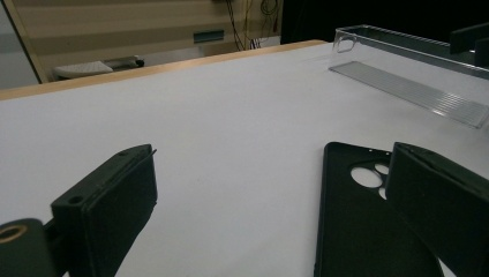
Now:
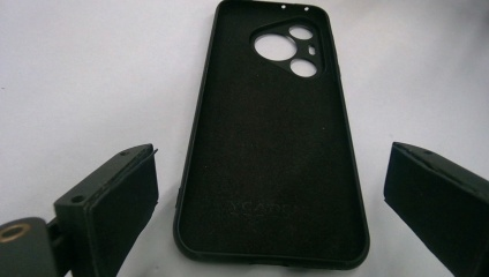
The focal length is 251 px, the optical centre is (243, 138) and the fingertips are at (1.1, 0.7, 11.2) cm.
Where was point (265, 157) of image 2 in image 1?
[369, 255]
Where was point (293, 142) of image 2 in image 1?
[388, 248]
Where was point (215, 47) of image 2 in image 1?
[327, 173]
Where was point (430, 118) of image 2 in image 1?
out of view
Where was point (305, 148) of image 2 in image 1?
[397, 253]
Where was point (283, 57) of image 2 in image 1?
[372, 185]
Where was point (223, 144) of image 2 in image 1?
[338, 240]
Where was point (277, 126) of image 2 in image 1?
[375, 234]
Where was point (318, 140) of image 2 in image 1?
[407, 249]
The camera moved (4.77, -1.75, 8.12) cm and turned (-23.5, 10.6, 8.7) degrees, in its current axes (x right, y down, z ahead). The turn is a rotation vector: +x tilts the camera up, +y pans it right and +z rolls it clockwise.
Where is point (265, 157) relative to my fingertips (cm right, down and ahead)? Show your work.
Match in image 1: (369, 255)
Lens distortion: small
Without the rotation = (369, 255) rotated by (23.5, -10.6, -8.7) degrees = (314, 127)
Shift in x = 314 - 265 = 49 px
Pixels from centre = 314 - 243 = 71 px
Depth = (focal length * move right - pixels from centre * move ahead) / shift = (251 * 4.77 - 71 * 8.12) / 49 = (1197.27 - 576.52) / 49 = 620.75 / 49 = 12.7 cm
Right of the camera = (x - centre x) * depth / focal length = (265 - 243) * 12.7 / 251 = 1.1 cm
Down from the camera = (y - centre y) * depth / focal length = (157 - 138) * 12.7 / 251 = 1.0 cm
From the fingertips = (right, down, depth) - fingertips = (1.1, 1.0, 12.7) - (1.1, 0.7, 11.2) = (0.0, 0.3, 1.5) cm
Would closing now pinch that exact spot? maybe
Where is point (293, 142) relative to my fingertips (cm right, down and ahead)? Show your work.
Match in image 1: (388, 248)
Lens distortion: small, but there's too little parallax to triangulate reliably
Depth ~ 12.7 cm
Right of the camera = (x - centre x) * depth / focal length = (293 - 243) * 12.7 / 251 = 2.5 cm
Down from the camera = (y - centre y) * depth / focal length = (142 - 138) * 12.7 / 251 = 0.2 cm
From the fingertips = (right, down, depth) - fingertips = (2.5, 0.2, 12.7) - (1.1, 0.7, 11.2) = (1.4, -0.5, 1.5) cm
Would closing now pinch that exact spot? no
